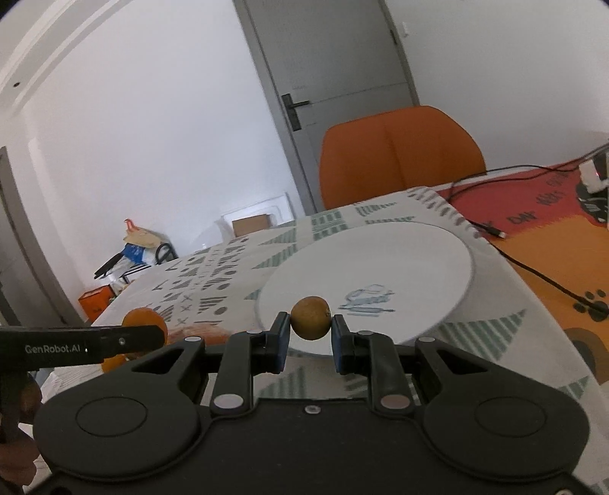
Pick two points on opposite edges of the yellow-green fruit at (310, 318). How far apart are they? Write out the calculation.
Physical size: about 1.8 cm
Endpoints: (290, 318), (330, 318)
Size in the image = 330 - 290 = 40 px
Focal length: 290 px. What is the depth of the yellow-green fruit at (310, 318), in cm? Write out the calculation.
Distance from the camera = focal length * physical size / size in the image = 290 * 1.8 / 40 = 13.1 cm
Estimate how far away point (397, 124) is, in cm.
75.0
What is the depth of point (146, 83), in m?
1.414
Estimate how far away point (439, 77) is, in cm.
111.2
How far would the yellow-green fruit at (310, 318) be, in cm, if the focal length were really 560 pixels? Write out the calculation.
Distance from the camera = focal length * physical size / size in the image = 560 * 1.8 / 40 = 25.2 cm
